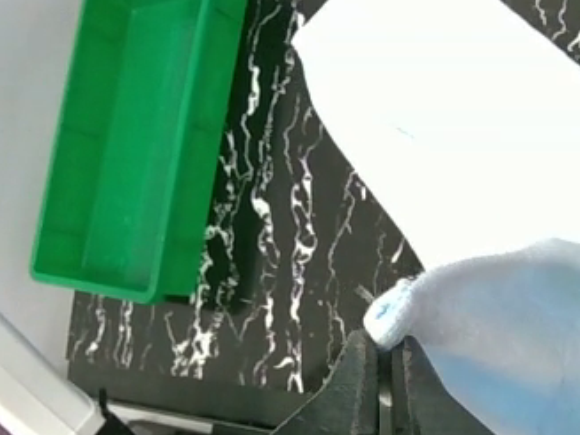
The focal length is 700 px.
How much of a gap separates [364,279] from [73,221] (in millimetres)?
435

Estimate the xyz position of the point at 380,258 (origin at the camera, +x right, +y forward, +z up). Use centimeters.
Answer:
(7.8, 59.2, -3.5)

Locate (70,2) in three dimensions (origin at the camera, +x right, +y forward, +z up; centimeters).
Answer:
(-28.5, 98.3, 28.1)

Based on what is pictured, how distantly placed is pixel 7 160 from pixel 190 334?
1.149 ft

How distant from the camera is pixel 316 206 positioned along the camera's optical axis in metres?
0.655

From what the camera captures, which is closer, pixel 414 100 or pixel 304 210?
pixel 414 100

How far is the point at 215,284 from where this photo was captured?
2.391ft

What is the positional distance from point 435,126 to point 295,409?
28.0 cm

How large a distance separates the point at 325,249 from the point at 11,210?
0.465m

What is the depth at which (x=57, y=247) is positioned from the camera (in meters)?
0.876

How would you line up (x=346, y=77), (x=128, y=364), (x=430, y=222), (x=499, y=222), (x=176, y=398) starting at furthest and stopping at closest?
(x=128, y=364) → (x=176, y=398) → (x=346, y=77) → (x=430, y=222) → (x=499, y=222)

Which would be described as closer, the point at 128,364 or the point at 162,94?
the point at 128,364

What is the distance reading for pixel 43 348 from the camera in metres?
0.927

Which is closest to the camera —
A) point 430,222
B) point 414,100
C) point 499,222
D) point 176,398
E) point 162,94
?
point 499,222

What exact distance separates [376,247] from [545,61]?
20.5 cm

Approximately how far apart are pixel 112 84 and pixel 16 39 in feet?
0.418

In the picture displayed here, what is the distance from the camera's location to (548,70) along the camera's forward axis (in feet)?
1.686

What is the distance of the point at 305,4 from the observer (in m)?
0.720

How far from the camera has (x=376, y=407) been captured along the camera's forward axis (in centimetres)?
10.6

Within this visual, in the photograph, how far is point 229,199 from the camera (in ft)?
2.430

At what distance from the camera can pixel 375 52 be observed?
2.098 ft

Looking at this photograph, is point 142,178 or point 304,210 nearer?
point 304,210

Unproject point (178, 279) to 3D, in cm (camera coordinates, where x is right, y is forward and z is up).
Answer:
(-11.2, 73.3, -6.5)
